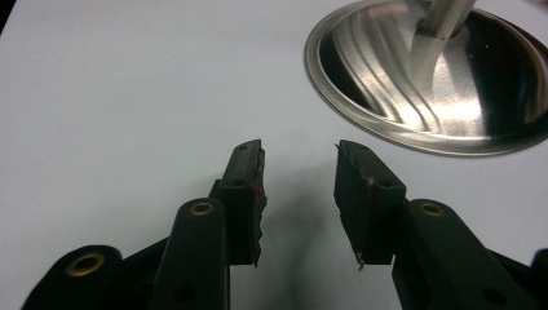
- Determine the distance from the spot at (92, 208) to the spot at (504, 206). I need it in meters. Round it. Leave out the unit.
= 0.17
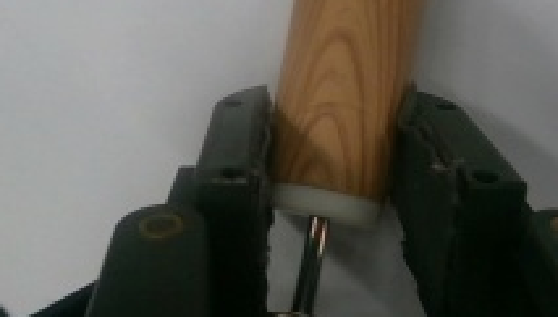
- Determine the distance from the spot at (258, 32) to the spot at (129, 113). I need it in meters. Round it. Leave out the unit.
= 0.03
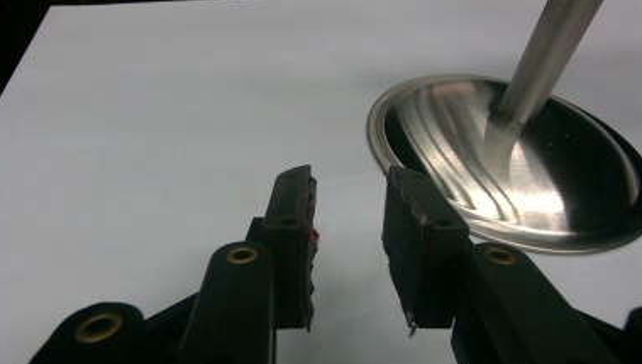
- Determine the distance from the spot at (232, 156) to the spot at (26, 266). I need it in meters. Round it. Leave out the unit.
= 0.09
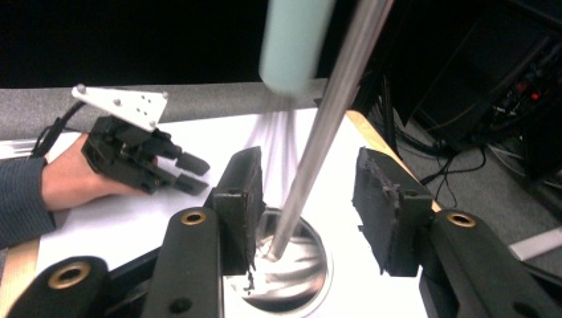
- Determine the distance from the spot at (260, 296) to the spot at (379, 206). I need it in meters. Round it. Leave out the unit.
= 0.28
